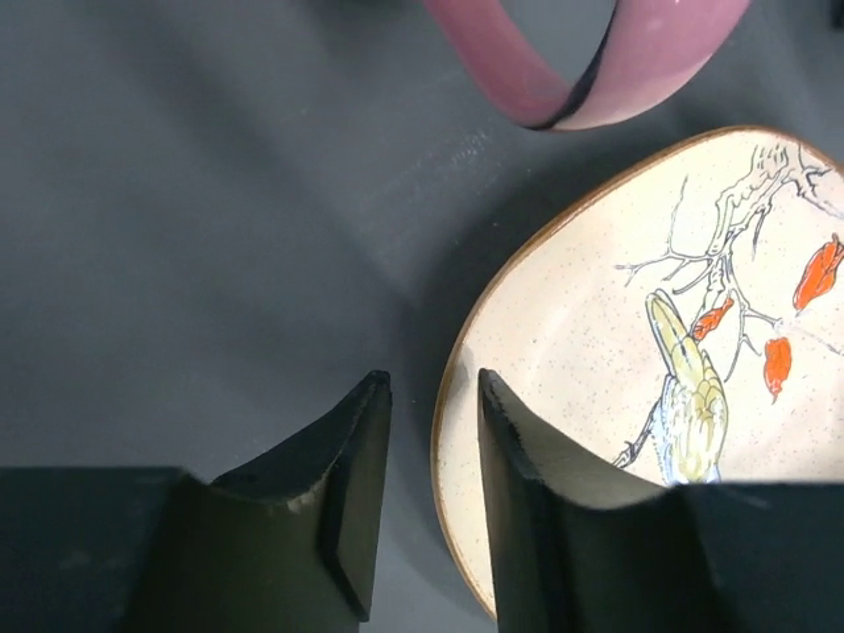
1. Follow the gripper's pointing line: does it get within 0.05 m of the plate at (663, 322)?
No.
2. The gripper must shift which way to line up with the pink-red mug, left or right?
It's right for the pink-red mug.
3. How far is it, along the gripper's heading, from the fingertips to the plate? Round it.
0.04 m forward.
